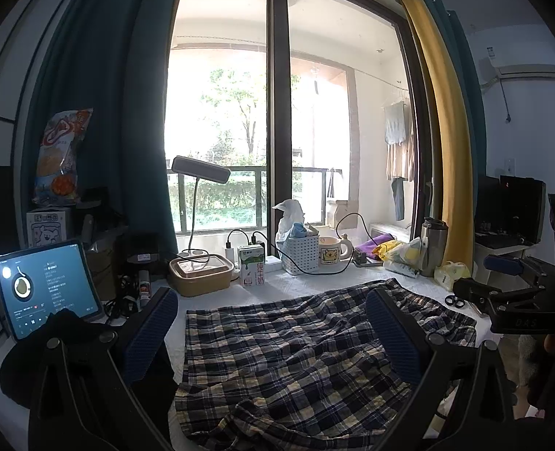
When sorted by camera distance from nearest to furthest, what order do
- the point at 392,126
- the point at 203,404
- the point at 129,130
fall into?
the point at 203,404 < the point at 129,130 < the point at 392,126

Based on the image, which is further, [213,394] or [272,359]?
[272,359]

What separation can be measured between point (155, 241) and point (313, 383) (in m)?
0.496

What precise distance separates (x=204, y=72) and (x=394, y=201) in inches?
83.09

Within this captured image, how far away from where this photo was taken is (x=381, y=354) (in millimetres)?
263

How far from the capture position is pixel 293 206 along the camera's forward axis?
0.729m

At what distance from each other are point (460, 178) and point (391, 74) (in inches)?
82.10

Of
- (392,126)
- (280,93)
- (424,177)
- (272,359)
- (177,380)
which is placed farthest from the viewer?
(392,126)

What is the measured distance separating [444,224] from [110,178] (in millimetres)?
986

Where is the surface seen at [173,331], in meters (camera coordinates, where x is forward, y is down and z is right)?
(0.360, 0.204, -0.198)

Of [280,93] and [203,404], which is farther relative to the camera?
[280,93]

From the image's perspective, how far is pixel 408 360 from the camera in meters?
0.063

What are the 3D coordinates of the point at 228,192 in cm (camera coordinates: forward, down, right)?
(219.3, -32.8, -48.9)

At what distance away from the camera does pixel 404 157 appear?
168.6cm

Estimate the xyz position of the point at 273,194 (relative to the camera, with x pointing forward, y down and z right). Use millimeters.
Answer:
(742, -103, -14)

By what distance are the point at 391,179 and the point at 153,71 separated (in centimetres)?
218.2

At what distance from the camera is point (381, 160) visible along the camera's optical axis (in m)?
2.163

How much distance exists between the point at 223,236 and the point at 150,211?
5.427 ft

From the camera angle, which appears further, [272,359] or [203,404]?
[272,359]

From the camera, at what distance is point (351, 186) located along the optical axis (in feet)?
7.970

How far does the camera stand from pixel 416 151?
99.3 cm

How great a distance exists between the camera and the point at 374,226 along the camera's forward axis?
2.479 metres

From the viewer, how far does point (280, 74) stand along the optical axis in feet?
2.149
